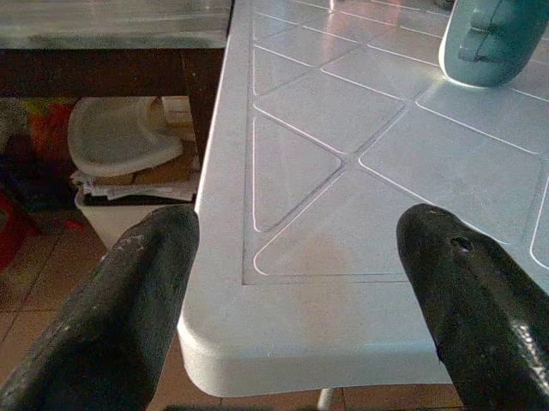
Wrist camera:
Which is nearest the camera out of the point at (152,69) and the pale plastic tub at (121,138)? point at (152,69)
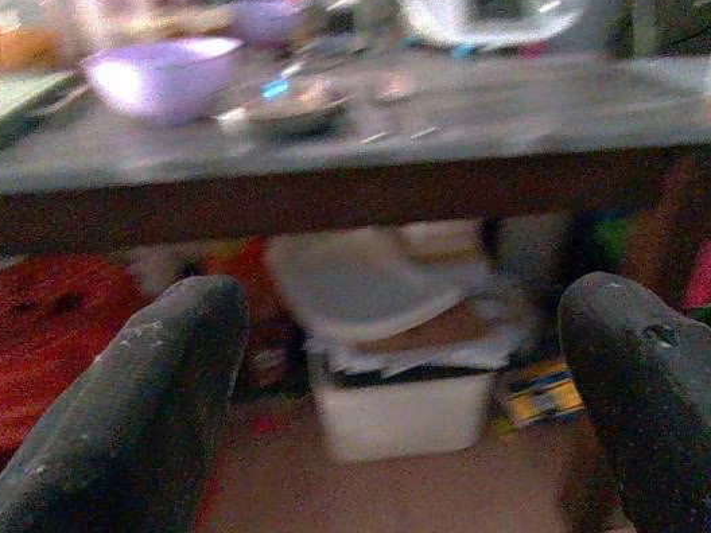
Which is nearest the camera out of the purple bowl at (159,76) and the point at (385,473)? purple bowl at (159,76)
